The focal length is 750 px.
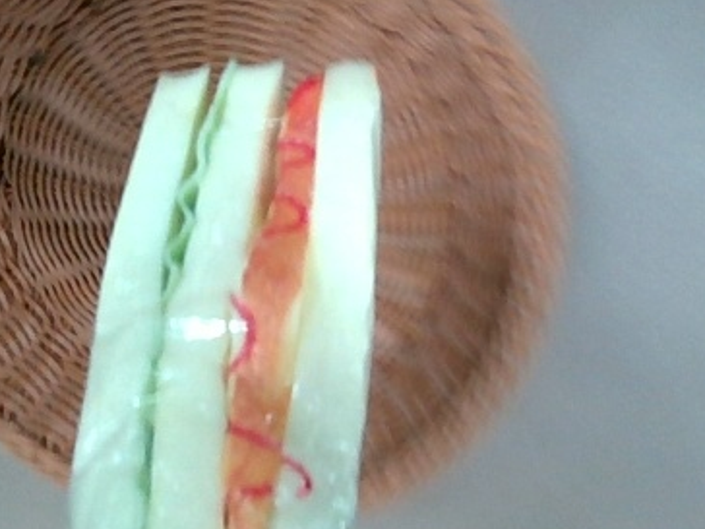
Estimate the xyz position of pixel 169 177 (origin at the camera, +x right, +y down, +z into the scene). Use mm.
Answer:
(-31, -15, 124)

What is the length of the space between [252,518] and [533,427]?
0.302 meters

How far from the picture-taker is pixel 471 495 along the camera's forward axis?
1.322 feet

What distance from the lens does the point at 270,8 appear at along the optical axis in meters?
0.313

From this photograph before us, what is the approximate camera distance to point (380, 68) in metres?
0.320

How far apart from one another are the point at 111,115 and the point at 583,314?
0.789ft

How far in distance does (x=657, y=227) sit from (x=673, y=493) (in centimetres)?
14.1

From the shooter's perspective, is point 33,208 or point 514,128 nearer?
point 514,128

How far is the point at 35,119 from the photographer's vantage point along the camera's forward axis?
0.337m

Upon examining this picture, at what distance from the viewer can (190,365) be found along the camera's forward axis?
0.111 m

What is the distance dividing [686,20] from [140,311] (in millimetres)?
289

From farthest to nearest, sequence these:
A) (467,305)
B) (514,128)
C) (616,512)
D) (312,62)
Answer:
(616,512)
(467,305)
(312,62)
(514,128)

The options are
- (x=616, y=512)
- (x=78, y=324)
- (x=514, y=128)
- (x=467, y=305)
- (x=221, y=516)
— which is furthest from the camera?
(x=616, y=512)

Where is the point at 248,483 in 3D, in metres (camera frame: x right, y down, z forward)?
(-0.015, 0.031, 0.108)

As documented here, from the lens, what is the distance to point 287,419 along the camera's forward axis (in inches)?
4.35

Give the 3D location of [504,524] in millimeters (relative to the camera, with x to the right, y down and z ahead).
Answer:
(79, 135, 407)

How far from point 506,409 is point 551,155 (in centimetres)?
15.1

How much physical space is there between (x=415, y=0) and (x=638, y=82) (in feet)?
0.367

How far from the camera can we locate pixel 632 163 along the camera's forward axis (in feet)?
1.113

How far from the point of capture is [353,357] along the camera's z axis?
11.4cm

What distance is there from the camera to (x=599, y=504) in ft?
1.308

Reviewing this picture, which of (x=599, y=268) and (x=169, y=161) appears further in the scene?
(x=599, y=268)

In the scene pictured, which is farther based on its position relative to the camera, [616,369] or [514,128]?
[616,369]
